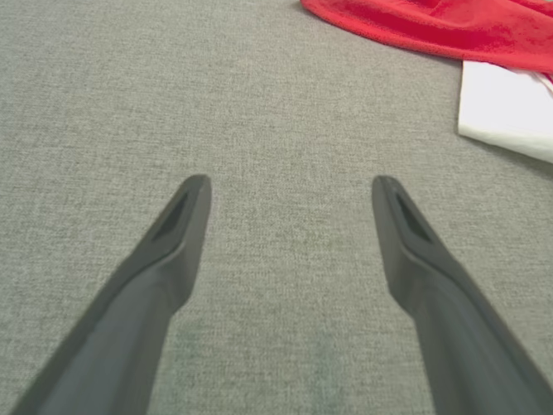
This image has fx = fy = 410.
the surface at x=401, y=340 compared to the surface at x=382, y=83, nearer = The surface at x=401, y=340.
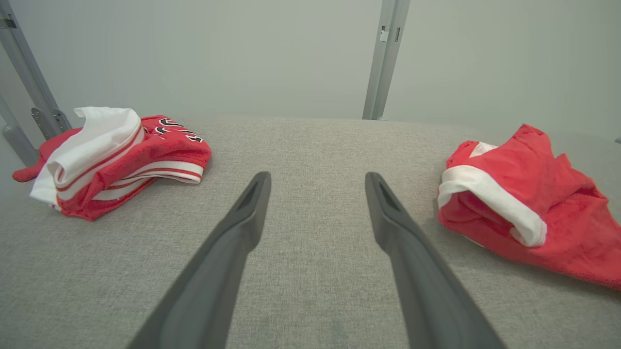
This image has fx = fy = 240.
the surface at x=250, y=13 compared to the jersey at x=116, y=155, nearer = The jersey at x=116, y=155.
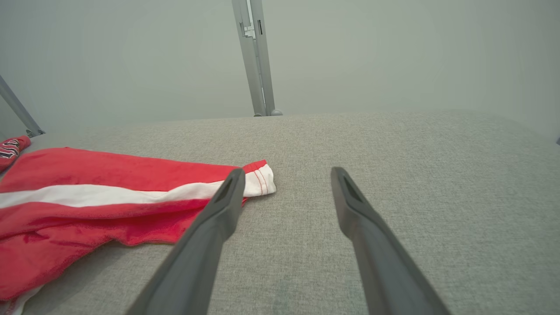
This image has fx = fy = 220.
the surface at x=357, y=12 compared to the leg hem at x=260, y=175, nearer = The leg hem at x=260, y=175.
